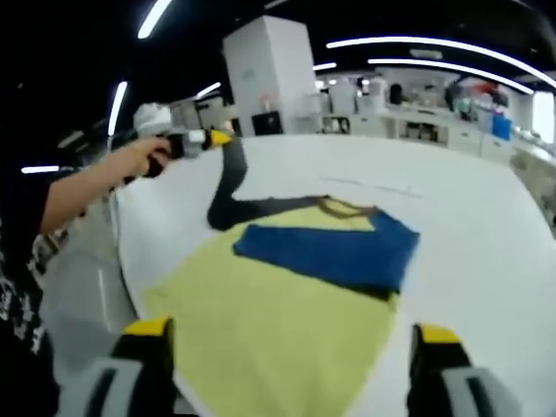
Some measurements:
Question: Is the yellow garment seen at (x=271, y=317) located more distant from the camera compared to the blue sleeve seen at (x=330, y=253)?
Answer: no

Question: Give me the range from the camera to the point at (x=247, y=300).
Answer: 27.3 cm

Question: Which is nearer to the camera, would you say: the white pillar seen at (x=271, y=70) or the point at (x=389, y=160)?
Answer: the point at (x=389, y=160)

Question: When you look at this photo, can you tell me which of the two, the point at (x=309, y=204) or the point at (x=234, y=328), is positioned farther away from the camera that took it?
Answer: the point at (x=309, y=204)

